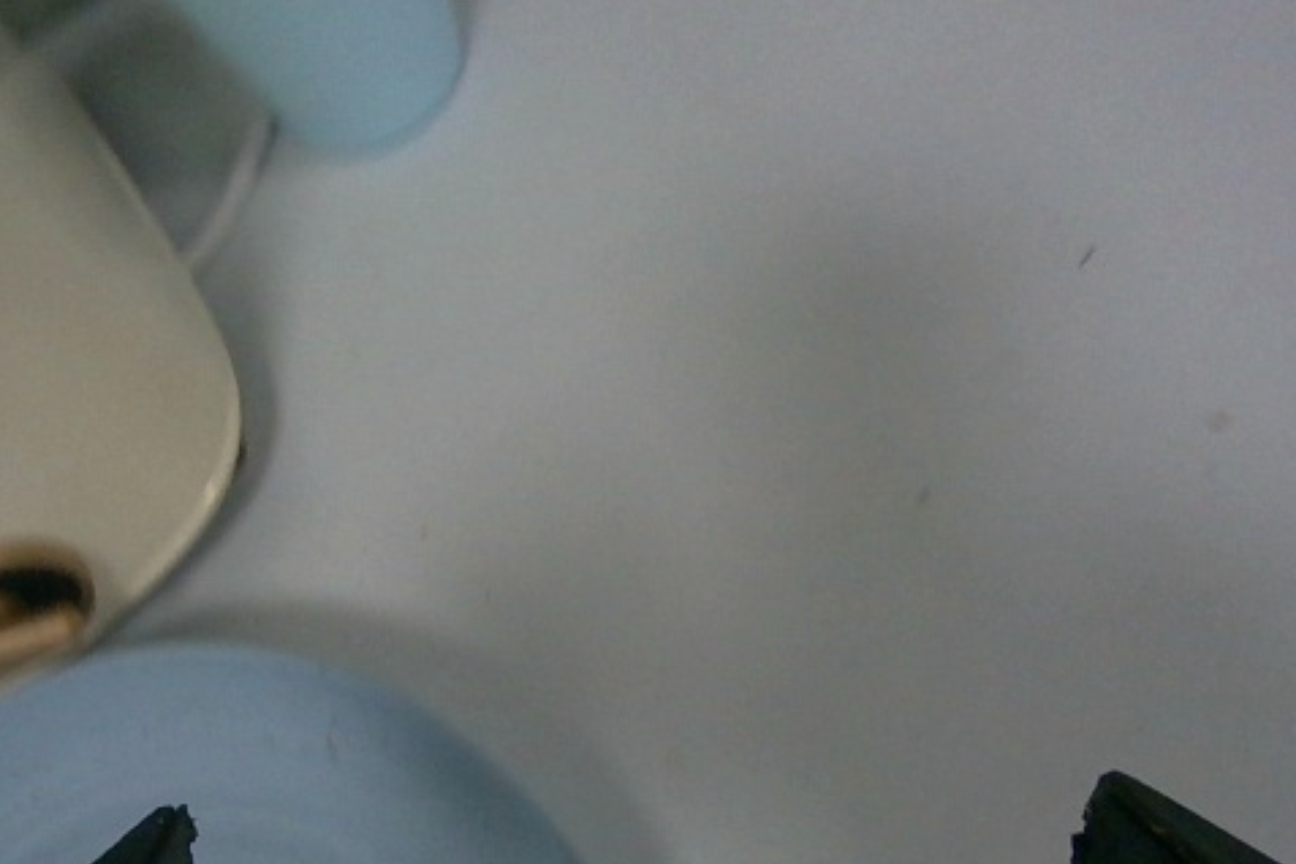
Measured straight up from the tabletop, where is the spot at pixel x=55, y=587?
4.5 cm.
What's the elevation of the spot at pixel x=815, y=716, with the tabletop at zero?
0.0 cm.
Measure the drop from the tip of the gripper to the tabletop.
12.6 cm.
